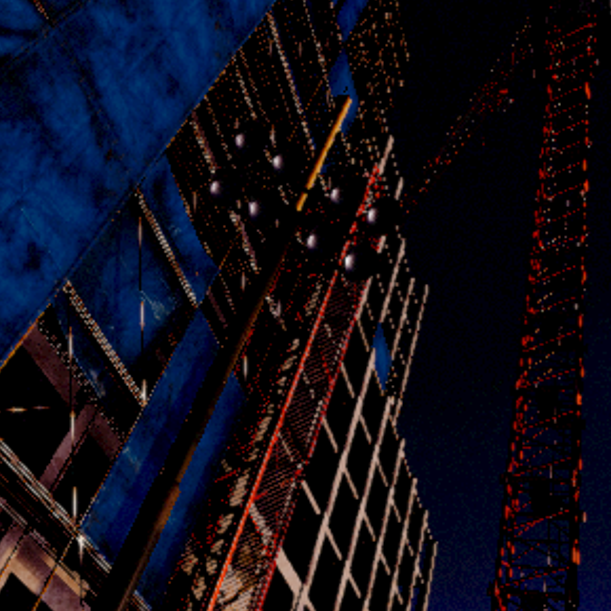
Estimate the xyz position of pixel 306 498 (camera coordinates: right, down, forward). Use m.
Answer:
(0.03, 9.22, 31.31)

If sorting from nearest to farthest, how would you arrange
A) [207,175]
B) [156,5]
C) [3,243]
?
1. [3,243]
2. [156,5]
3. [207,175]

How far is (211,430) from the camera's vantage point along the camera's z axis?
20.0 m

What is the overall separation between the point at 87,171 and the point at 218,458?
359 inches

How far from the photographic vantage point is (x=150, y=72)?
62.9 feet

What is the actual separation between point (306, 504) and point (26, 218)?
2178 cm

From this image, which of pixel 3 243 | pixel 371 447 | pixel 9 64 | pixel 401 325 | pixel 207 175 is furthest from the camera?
pixel 401 325

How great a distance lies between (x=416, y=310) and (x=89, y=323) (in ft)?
183

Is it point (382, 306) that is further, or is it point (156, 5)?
point (382, 306)

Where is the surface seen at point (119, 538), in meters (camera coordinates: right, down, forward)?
(-4.56, 5.69, 15.40)

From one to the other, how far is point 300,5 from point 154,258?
642 inches

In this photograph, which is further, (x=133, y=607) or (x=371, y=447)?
(x=371, y=447)

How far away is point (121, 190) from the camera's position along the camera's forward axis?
1729 cm

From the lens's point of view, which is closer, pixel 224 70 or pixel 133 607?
pixel 133 607

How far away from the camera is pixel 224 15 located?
23.6 metres

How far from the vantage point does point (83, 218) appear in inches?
622

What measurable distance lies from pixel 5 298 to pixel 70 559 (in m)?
6.81

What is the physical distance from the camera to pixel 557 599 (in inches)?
899

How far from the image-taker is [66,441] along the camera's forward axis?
16.6 m

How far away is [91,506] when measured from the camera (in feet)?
48.2

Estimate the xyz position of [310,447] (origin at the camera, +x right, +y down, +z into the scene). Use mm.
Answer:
(153, 5179, 24026)

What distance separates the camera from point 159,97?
63.7 ft

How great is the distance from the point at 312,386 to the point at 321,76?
46.3 ft
